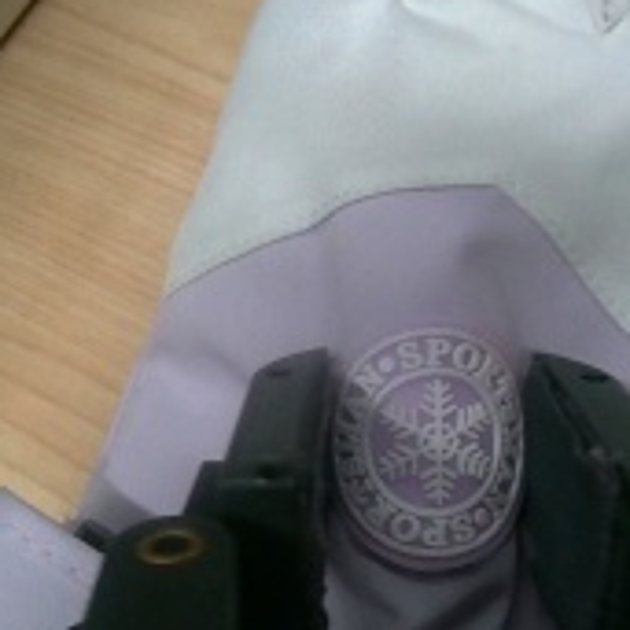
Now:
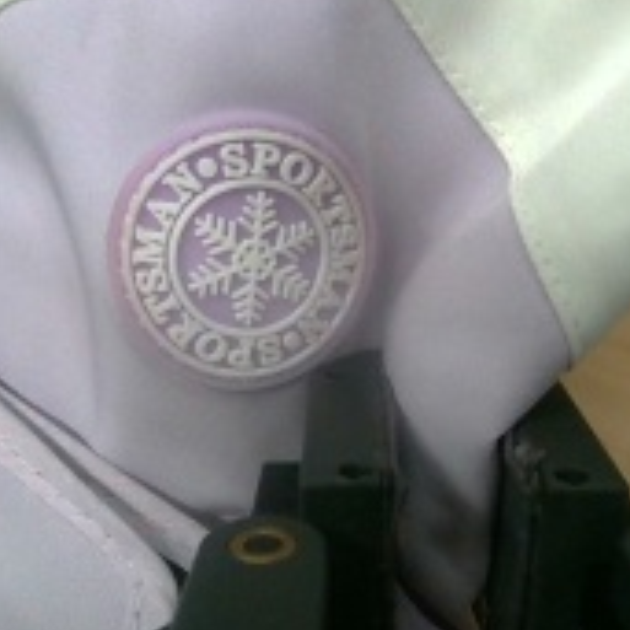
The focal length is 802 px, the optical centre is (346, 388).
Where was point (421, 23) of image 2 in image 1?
moved
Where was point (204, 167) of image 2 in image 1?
moved
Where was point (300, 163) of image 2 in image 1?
moved
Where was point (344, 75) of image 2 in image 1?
moved
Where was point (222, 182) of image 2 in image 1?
moved
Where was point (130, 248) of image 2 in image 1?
moved
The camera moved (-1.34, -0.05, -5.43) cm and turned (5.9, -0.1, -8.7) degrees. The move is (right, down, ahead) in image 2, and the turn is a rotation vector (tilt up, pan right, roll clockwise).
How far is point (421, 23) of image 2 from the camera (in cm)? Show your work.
Same point in image 1: it moved, so can't triangulate
Estimated depth ~ 8.2 cm
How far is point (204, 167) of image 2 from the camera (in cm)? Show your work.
Same point in image 1: it moved, so can't triangulate
Estimated depth ~ 8.1 cm
